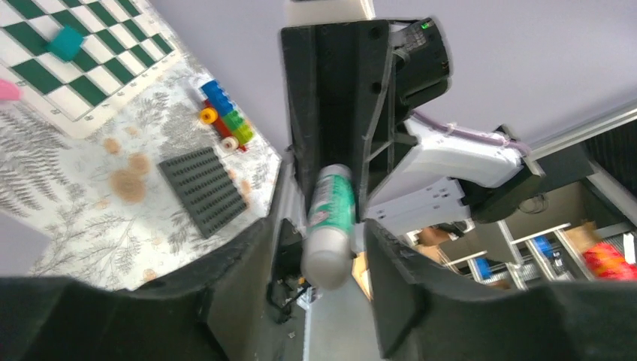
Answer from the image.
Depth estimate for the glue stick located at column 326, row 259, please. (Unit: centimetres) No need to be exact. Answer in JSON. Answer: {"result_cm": 12}
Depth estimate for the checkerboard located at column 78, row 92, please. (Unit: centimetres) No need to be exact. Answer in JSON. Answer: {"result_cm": 40}
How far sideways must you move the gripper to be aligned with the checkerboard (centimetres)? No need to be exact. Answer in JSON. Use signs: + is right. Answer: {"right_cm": -30}
